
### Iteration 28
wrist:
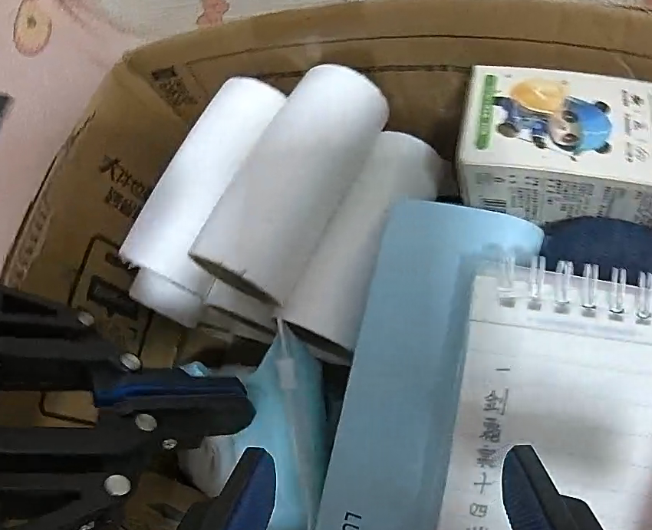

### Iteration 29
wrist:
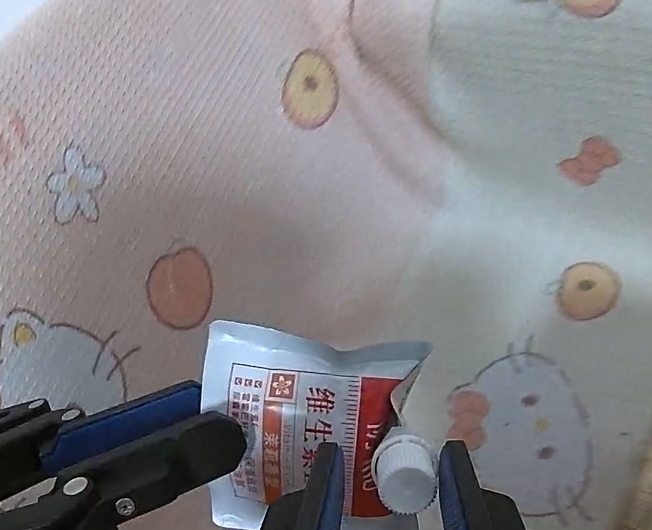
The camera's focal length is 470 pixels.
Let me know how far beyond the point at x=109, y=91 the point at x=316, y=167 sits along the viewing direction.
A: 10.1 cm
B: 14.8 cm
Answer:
A
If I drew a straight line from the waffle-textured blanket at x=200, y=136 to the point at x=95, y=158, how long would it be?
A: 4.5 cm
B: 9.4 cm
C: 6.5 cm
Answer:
B
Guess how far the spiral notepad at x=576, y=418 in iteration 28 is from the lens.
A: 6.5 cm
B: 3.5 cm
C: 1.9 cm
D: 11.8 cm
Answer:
D
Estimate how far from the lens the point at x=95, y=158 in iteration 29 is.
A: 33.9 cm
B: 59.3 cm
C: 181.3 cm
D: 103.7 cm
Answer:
A
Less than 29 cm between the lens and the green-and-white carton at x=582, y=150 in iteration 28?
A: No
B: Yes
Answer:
B
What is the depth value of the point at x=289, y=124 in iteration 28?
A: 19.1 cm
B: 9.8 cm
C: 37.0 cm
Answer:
A
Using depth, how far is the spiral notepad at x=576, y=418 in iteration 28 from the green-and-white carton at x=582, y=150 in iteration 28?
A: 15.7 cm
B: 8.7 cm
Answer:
B
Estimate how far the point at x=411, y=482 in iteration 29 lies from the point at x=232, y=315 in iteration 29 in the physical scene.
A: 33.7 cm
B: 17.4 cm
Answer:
A
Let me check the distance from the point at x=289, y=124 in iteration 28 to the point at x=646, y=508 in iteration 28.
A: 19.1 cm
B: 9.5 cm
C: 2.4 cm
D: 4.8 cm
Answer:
A
